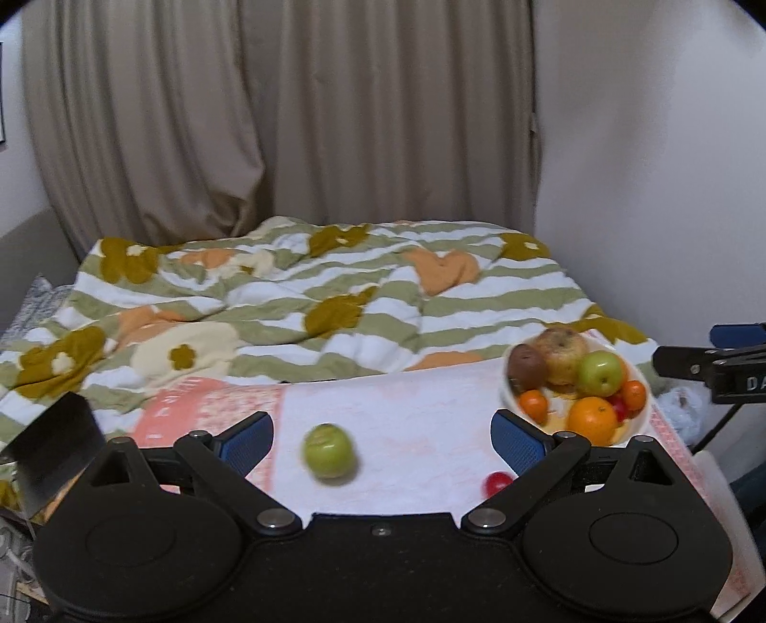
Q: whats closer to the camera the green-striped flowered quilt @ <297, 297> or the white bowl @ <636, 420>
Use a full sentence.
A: From the camera's viewpoint, the closer of the green-striped flowered quilt @ <297, 297> and the white bowl @ <636, 420> is the white bowl.
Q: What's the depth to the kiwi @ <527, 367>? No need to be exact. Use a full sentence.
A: From the viewpoint of this photo, the kiwi @ <527, 367> is 36 cm away.
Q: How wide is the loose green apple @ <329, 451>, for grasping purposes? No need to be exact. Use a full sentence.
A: A gripper closing on the loose green apple @ <329, 451> needs an opening of about 5 cm.
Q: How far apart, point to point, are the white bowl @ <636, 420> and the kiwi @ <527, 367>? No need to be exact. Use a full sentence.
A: As the crow flies, the white bowl @ <636, 420> to the kiwi @ <527, 367> is 16 cm.
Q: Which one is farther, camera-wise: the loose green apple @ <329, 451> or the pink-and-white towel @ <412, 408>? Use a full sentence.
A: For the loose green apple @ <329, 451> versus the pink-and-white towel @ <412, 408>, the deeper object is the pink-and-white towel.
